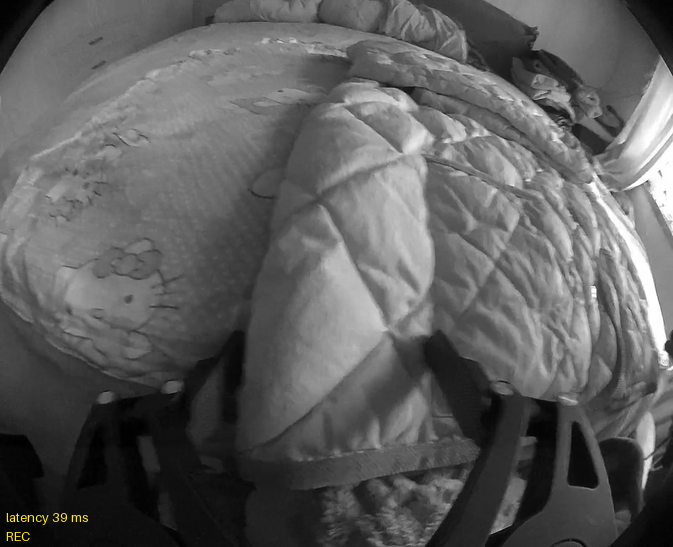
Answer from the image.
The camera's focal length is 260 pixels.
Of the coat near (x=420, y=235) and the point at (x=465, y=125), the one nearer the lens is the coat near (x=420, y=235).
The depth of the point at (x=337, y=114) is 15.6 cm.
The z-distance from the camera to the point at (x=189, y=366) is 9.4 cm.
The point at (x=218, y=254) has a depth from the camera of 12.3 cm.
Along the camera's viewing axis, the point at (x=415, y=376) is 9.8 cm out.
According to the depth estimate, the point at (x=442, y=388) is 8.6 cm from the camera.
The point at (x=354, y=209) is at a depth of 10.9 cm.
